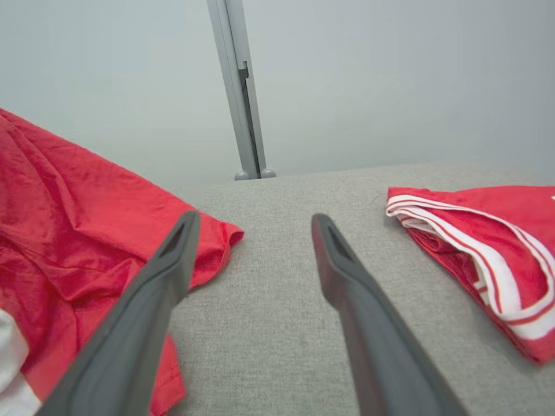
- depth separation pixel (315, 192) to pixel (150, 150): 34 cm.
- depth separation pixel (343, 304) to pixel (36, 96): 57 cm.
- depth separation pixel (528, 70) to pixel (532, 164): 11 cm.
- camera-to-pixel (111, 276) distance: 24 cm.
